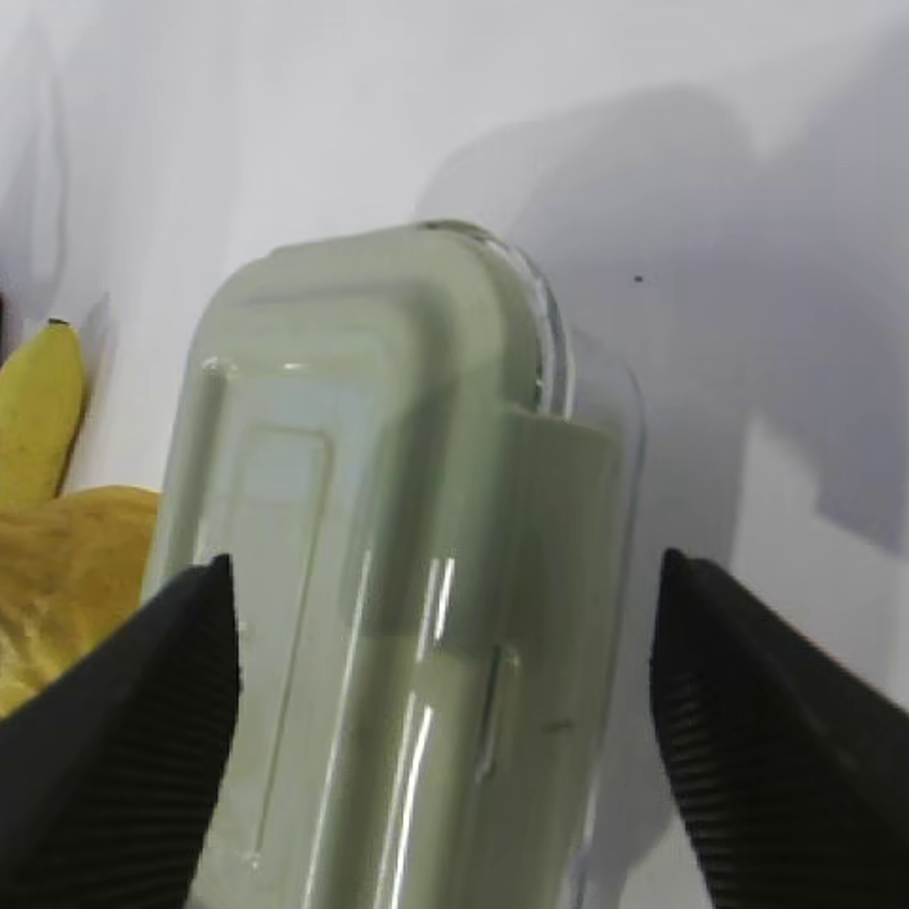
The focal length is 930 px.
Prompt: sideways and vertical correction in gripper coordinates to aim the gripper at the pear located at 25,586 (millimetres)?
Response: 106 left; 67 down

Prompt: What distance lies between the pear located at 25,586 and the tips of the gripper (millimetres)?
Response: 164

